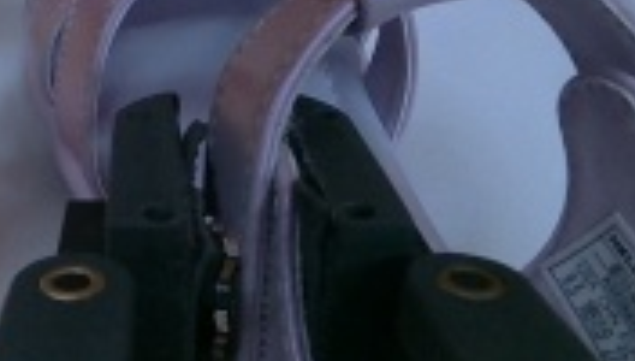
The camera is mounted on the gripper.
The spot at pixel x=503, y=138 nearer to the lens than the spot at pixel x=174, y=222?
no
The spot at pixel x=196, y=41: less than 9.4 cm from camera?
no
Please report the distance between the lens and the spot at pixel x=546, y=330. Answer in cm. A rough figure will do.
7 cm
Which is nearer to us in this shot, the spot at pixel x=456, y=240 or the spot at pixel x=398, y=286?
the spot at pixel x=398, y=286
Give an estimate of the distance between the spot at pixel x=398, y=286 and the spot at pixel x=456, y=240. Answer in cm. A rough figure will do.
8 cm
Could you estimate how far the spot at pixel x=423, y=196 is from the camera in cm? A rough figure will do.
17 cm
